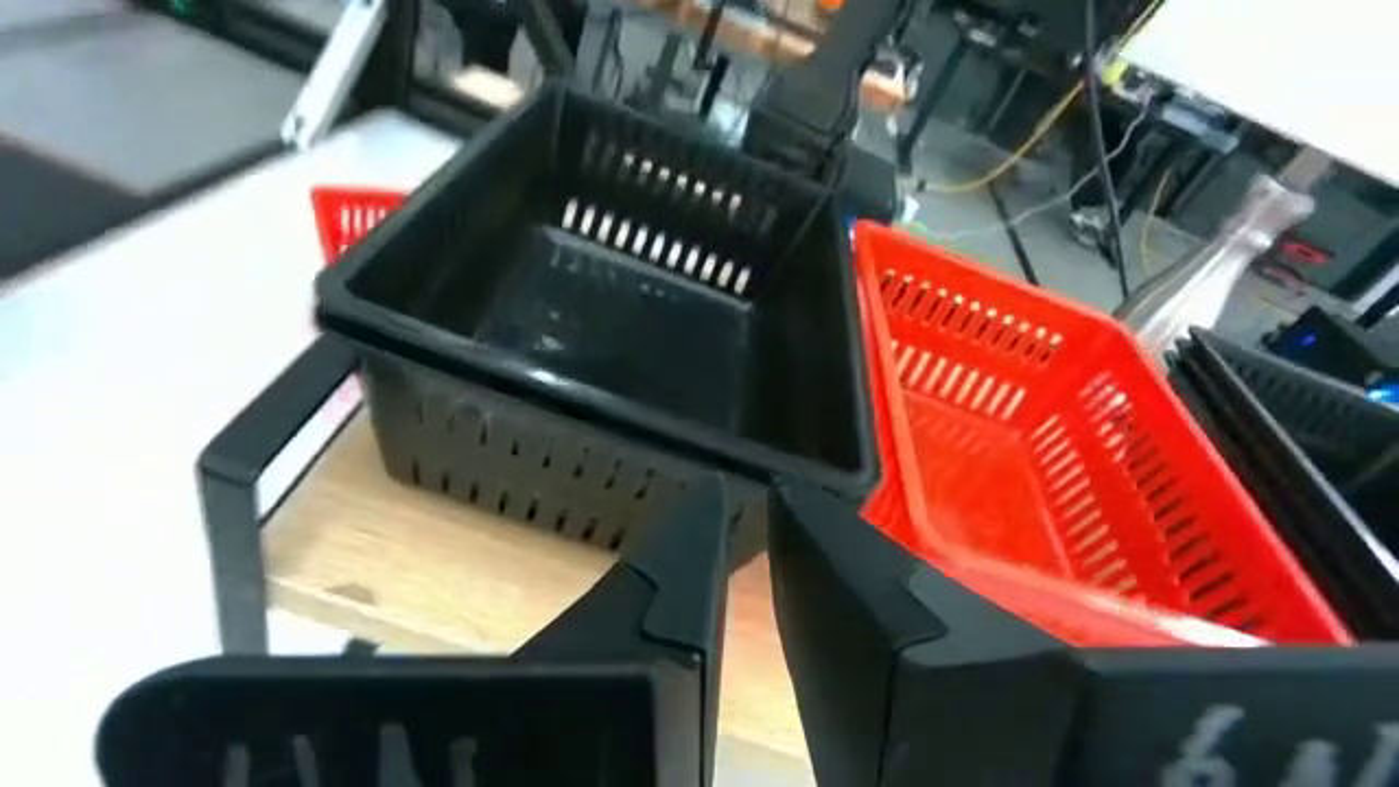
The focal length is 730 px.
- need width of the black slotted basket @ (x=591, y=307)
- It's about 11.0 centimetres across.
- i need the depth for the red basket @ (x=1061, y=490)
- I'd estimate 26.4 centimetres.
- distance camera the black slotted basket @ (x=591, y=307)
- Close to 25.5 centimetres.
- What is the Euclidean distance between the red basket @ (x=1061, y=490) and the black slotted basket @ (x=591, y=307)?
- That's roughly 18.2 centimetres.
